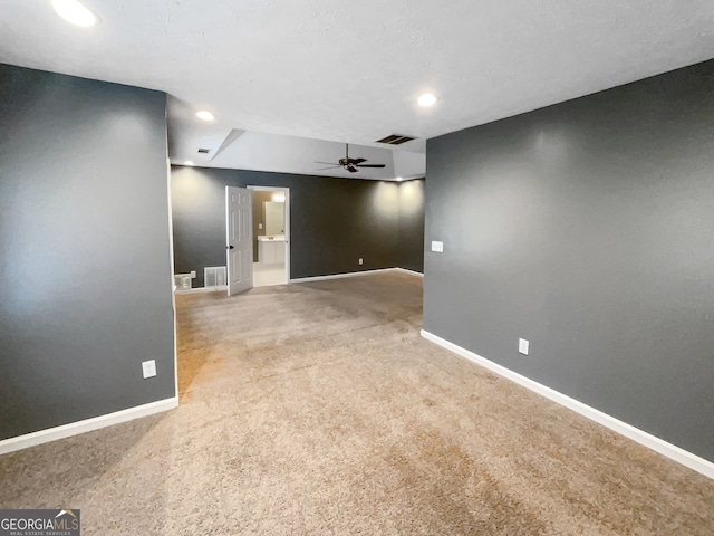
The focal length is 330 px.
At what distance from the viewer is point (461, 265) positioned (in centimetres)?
350

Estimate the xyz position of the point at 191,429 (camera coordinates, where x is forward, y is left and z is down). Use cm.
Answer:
(230, 117, 114)

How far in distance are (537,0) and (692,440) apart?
2.60 metres

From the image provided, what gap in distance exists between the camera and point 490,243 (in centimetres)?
318

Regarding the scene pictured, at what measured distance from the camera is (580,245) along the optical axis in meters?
2.49

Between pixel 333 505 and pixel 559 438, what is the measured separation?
5.29 feet

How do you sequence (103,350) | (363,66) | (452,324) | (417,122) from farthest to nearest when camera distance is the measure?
(452,324)
(417,122)
(103,350)
(363,66)

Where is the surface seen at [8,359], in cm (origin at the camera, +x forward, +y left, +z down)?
(204, 219, 57)

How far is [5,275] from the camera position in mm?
1996

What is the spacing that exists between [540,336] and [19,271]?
150 inches

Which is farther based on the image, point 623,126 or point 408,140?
point 408,140

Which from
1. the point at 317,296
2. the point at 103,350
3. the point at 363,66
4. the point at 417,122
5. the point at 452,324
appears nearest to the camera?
the point at 363,66

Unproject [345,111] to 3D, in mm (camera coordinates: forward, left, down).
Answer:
(2750, 99, -1324)

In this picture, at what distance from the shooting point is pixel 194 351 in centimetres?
358

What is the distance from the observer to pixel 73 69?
2.00 meters

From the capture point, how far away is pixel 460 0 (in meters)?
1.34

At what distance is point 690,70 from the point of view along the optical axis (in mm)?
1907

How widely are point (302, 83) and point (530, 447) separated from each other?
2.85 m

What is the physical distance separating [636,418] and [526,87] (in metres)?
2.39

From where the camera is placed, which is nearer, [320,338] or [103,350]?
[103,350]

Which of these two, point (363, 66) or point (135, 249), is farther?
point (135, 249)

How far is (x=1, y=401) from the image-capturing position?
204cm

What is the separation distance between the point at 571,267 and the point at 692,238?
710mm
